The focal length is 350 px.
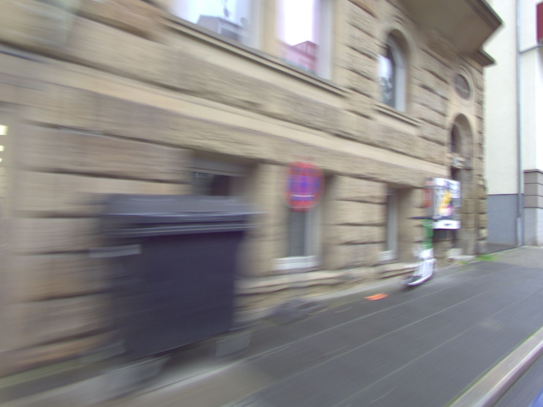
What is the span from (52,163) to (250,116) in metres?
2.28

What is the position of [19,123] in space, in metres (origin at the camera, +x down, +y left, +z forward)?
(-0.64, 2.08, 2.98)

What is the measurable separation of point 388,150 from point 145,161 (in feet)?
14.8

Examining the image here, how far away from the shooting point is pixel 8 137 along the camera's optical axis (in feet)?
9.59

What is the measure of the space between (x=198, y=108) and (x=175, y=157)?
1.98 feet

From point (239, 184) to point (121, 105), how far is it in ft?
6.41

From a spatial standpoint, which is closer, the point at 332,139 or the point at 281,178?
the point at 281,178

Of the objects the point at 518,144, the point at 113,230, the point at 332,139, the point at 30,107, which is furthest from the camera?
the point at 518,144

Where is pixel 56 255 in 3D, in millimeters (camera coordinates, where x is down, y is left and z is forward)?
(434, 1878, 3133)

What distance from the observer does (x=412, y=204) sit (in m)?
7.12

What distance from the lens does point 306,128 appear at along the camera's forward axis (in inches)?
202

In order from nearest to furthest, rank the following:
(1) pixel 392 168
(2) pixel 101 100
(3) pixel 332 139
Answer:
(2) pixel 101 100
(3) pixel 332 139
(1) pixel 392 168

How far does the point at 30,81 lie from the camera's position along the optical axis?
3022 mm

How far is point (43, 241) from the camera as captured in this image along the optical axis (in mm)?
3077

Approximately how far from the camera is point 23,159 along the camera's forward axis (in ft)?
9.79

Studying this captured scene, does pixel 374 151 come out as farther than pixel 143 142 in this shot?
Yes

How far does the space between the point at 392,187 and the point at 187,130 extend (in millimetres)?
4958

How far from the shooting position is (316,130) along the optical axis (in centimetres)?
525

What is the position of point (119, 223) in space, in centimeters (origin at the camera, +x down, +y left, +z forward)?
(13, 105, 247)

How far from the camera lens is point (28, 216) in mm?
3031

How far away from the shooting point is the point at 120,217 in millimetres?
2425

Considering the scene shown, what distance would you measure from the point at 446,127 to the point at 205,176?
5935 millimetres
